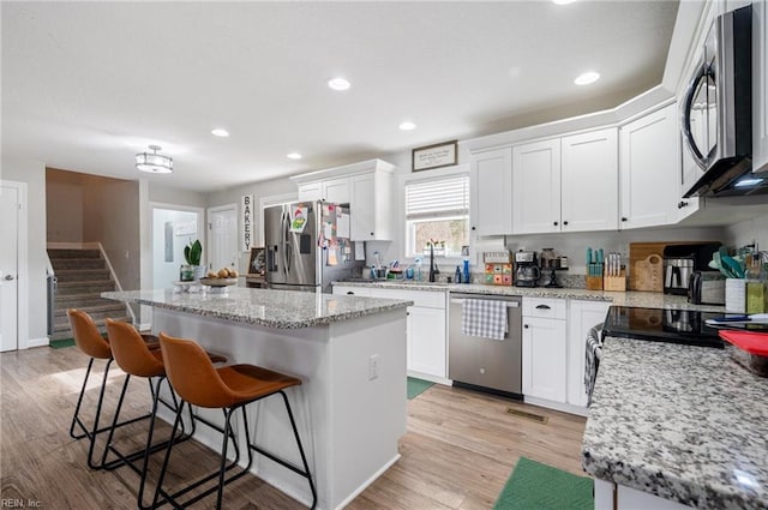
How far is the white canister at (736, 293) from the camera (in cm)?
164.1
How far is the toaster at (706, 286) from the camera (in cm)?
214.3
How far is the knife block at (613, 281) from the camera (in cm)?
287.1
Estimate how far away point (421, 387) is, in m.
3.294
